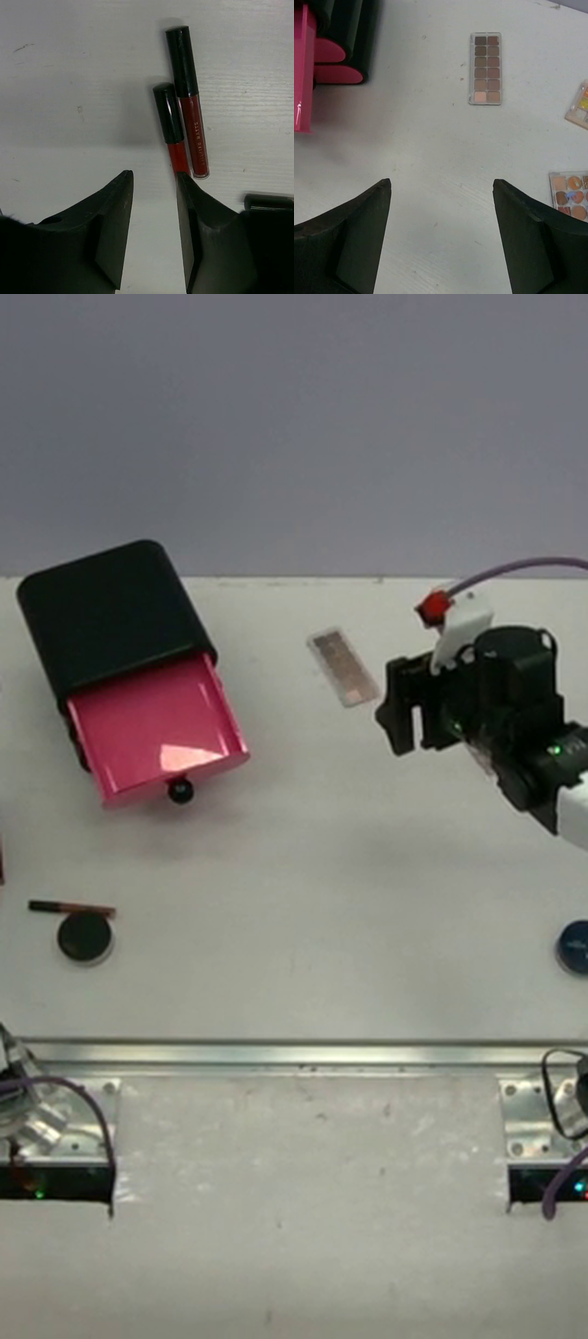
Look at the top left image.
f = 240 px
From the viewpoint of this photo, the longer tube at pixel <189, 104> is 14.7 cm away.
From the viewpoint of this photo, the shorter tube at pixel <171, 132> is 15.7 cm away.
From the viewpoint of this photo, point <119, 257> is 10.5 cm away.
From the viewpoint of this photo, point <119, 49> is 14.4 cm away.
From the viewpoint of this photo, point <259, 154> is 17.5 cm away.
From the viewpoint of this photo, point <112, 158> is 18.4 cm away.
